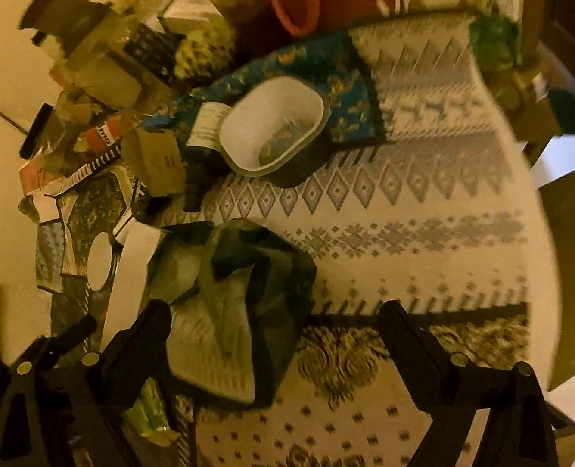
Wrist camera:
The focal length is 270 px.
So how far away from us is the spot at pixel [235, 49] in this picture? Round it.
22 cm
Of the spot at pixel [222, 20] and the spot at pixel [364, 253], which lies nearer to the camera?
the spot at pixel [364, 253]
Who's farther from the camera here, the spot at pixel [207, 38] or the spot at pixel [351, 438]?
the spot at pixel [207, 38]
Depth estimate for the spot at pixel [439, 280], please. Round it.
12 cm
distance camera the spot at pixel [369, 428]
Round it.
12 cm
